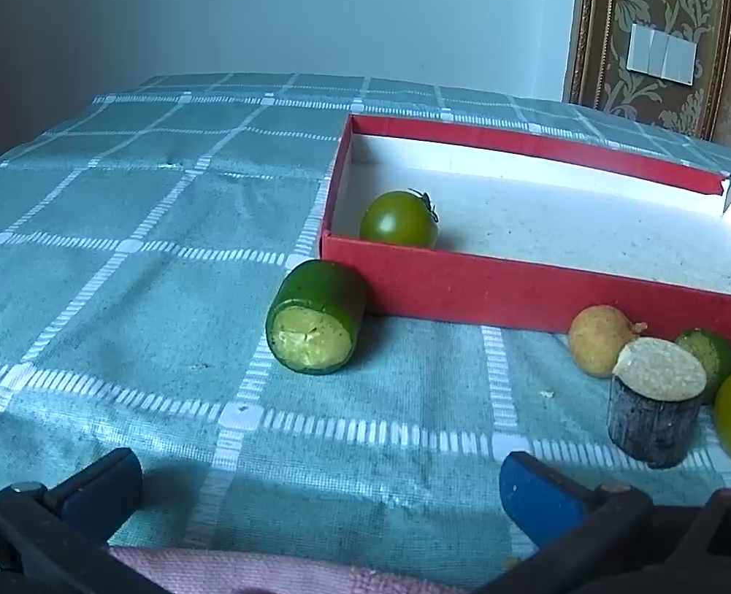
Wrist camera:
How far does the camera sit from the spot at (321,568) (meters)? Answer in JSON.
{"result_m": 0.11}
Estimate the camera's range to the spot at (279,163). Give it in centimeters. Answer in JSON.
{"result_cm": 36}
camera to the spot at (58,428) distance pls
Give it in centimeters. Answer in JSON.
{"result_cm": 16}
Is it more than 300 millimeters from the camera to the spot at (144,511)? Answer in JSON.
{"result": false}
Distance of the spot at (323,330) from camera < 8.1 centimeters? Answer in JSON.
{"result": false}
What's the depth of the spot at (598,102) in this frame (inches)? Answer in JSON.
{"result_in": 34}
